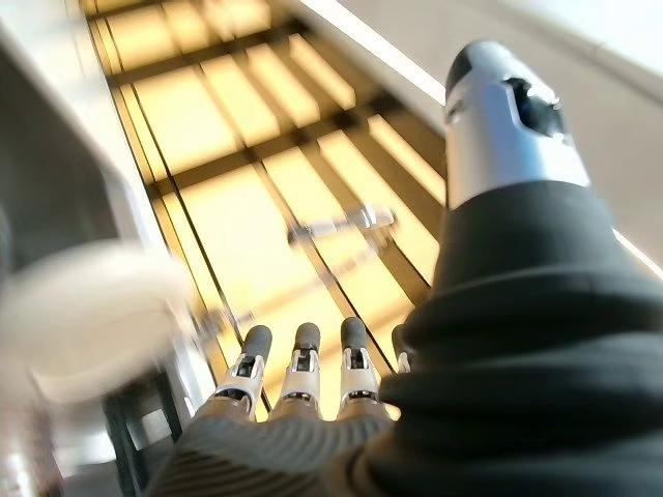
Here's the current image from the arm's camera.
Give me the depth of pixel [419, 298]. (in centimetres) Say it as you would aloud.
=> sixty centimetres
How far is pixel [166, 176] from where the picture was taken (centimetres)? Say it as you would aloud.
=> seventy-three centimetres
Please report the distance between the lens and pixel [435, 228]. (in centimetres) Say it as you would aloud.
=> sixty-seven centimetres
